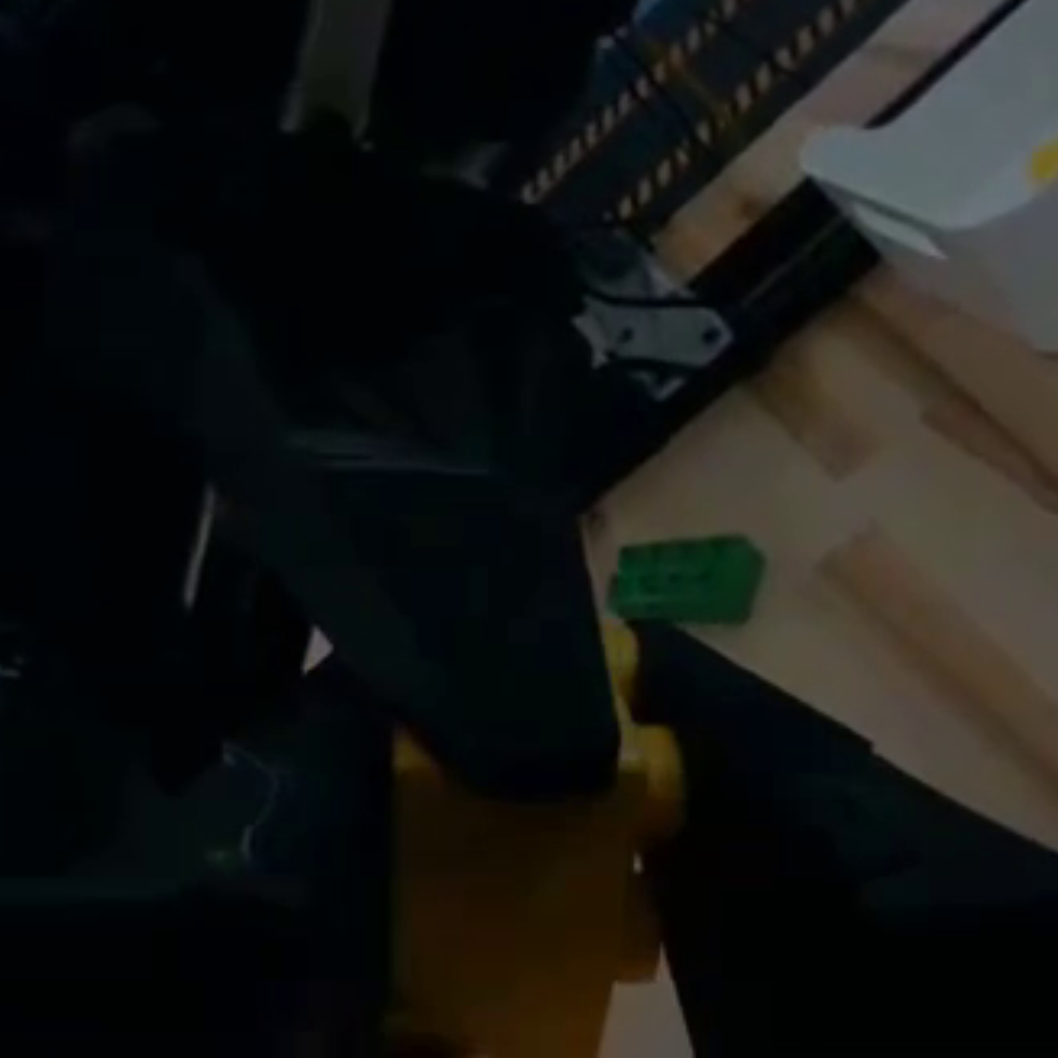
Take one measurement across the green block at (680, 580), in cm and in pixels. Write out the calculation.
Actual size ≈ 6.3 cm
Opposite edges: (613, 580), (758, 580)
Apparent size = 758 − 613 = 145 px
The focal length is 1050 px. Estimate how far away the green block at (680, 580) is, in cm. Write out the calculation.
Distance from the camera = focal length × actual size / apparent size = 1050 × 6.3 / 145 = 45.6 cm
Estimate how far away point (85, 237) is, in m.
0.112
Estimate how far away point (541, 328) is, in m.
0.126
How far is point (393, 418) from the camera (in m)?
0.113
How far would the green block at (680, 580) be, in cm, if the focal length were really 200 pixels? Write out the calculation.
Distance from the camera = focal length × actual size / apparent size = 200 × 6.3 / 145 = 8.7 cm
